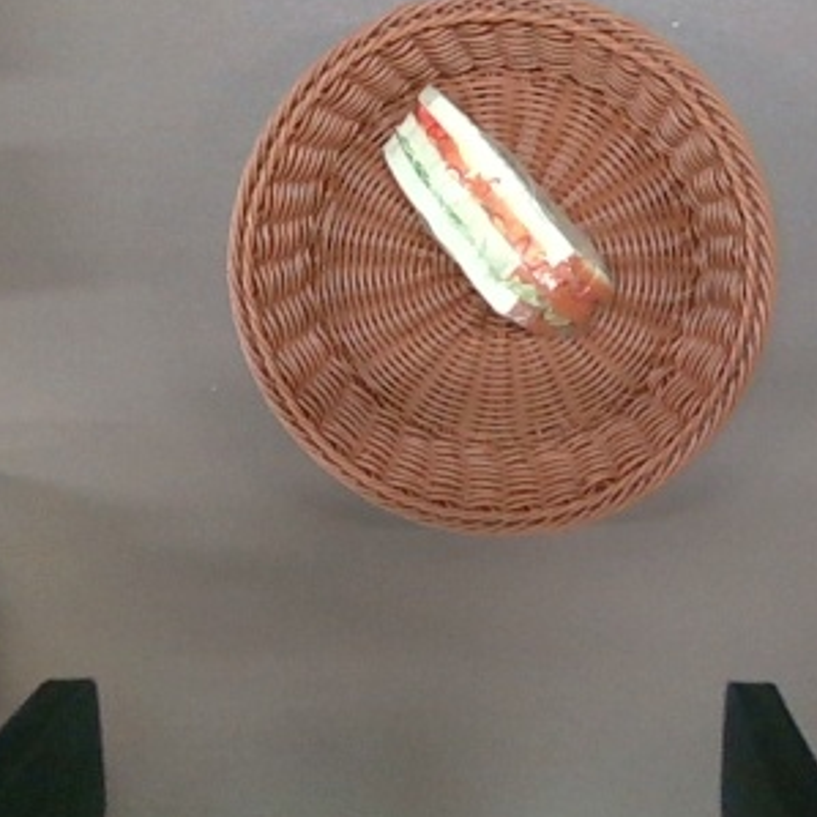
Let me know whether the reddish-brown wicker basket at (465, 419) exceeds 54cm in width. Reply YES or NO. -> NO
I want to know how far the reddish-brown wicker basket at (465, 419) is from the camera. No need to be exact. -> Its depth is about 63cm.
